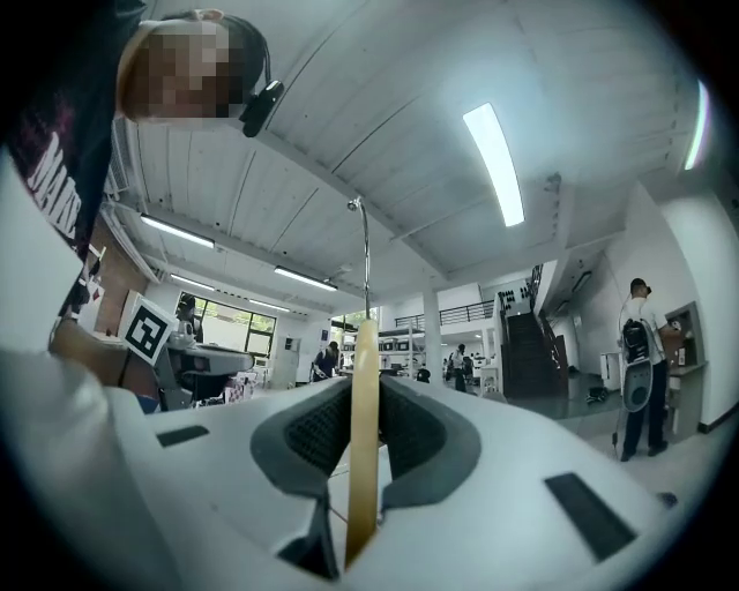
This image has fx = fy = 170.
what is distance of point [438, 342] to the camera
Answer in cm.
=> 297 cm
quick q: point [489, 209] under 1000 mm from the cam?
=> No
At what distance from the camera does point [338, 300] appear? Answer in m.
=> 4.99 m
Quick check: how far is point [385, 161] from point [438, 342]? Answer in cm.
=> 287 cm
